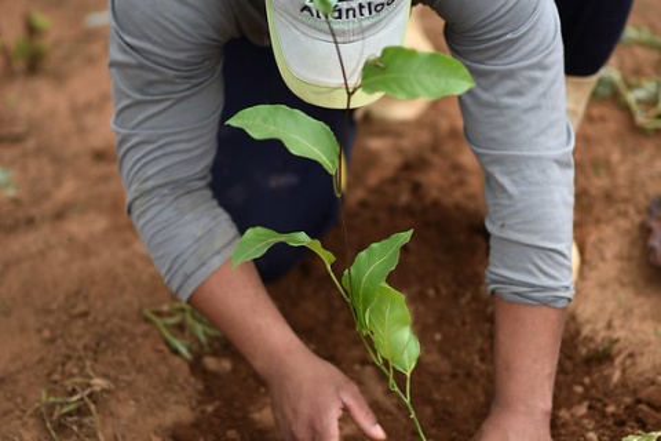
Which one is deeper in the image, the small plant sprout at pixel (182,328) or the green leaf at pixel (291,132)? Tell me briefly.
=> My answer is the small plant sprout.
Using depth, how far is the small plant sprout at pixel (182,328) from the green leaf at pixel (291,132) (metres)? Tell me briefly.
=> Roughly 0.59m.
